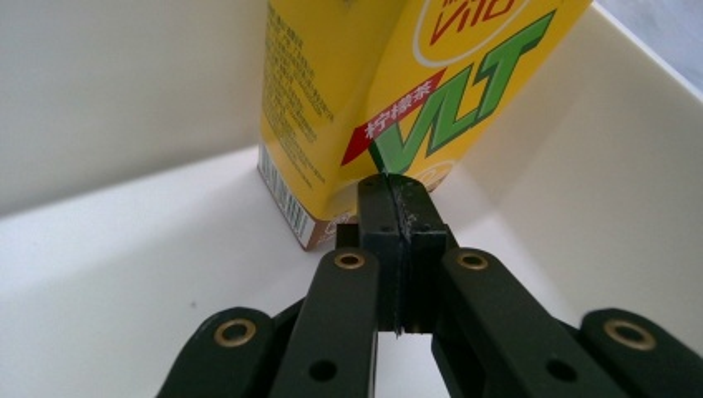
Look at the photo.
<question>Depth order question: does the yellow drink carton seen at (398, 92) come after point (35, 277) going away from the camera?
A: No B: Yes</question>
<answer>A</answer>
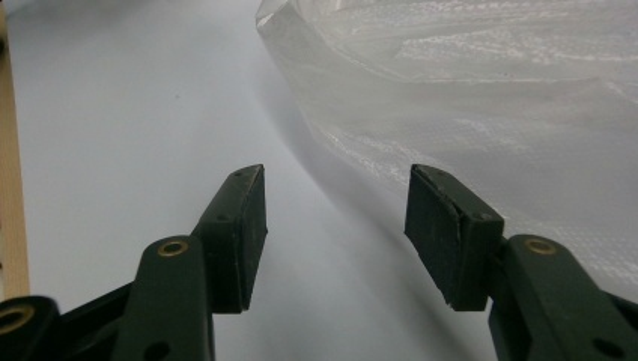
<question>Depth order question: does point (465, 343) come after the bag seen at (488, 113) going away from the camera?
A: No B: Yes</question>
<answer>A</answer>
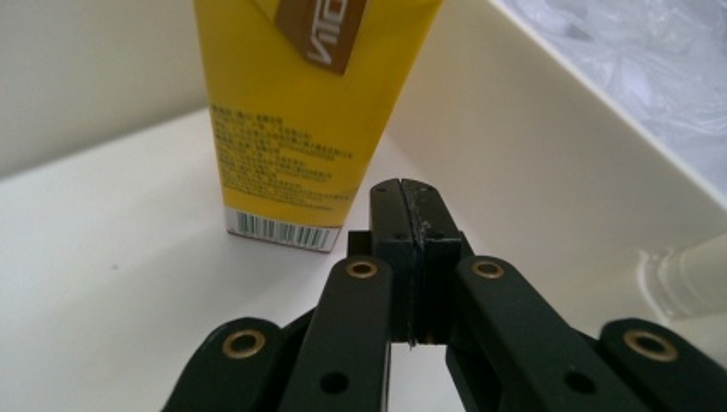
<question>Depth order question: does point (568, 64) come after point (372, 86) going away from the camera?
A: No B: Yes</question>
<answer>B</answer>
